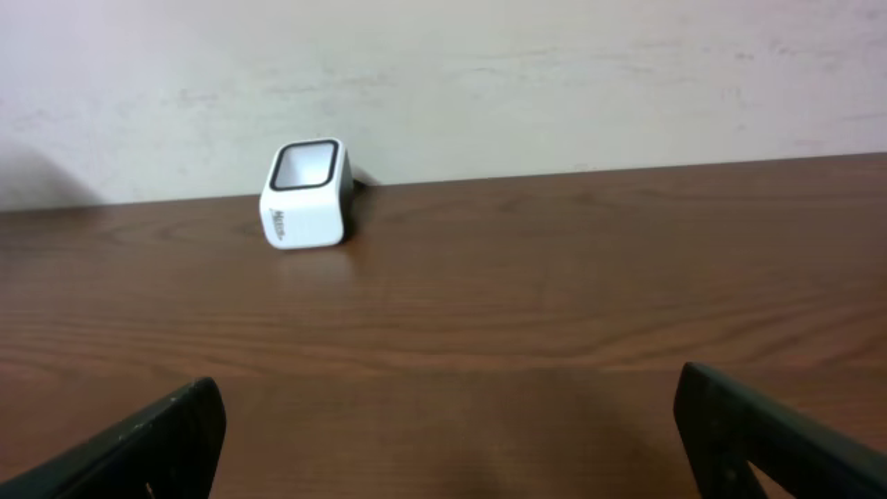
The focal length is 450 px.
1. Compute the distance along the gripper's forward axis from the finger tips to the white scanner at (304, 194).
About 373 mm along the axis.
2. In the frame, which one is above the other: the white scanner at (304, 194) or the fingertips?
In the frame, the white scanner at (304, 194) is above the fingertips.
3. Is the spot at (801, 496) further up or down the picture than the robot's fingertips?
In the picture, the spot at (801, 496) appears further down.
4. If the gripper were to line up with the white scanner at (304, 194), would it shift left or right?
I'd say left.
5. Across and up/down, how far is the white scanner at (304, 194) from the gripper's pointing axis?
Move 142 mm to the left and 72 mm down.
